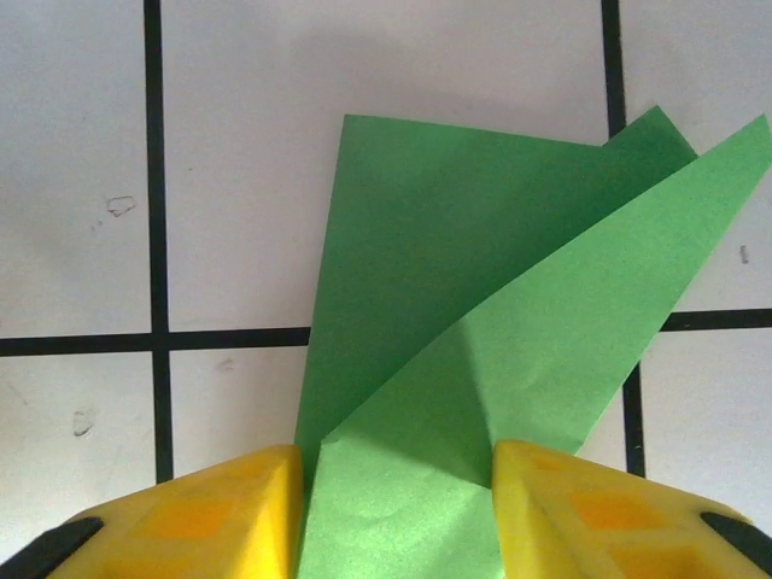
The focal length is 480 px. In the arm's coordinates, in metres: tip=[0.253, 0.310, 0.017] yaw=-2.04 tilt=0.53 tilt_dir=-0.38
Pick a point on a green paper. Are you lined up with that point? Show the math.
Green paper: pixel (528, 368)
Going straight down, the gripper lands at: (396, 470)
Gap right in the picture ≈ 0.026 m
Gap up in the picture ≈ 0.020 m
Picture right, in the arm's axes = (cos(yaw), sin(yaw)) = (cos(-2.04), sin(-2.04)) = (-0.452, -0.892)
Picture up, in the arm's axes = (-sin(yaw), cos(yaw)) = (0.892, -0.452)
Move = gap right × picture right + gap up × picture up = 0.026 × (-0.452, -0.892) + 0.020 × (0.892, -0.452) = (0.006, -0.032) m
Goal = tip + move = (0.253, 0.310) + (0.006, -0.032) = (0.259, 0.278) m
Length of the move = √(0.006² + (-0.032)²) = 0.033 m
Lined up (within 0.02 m)? 0.033 ≥ 0.02, so no
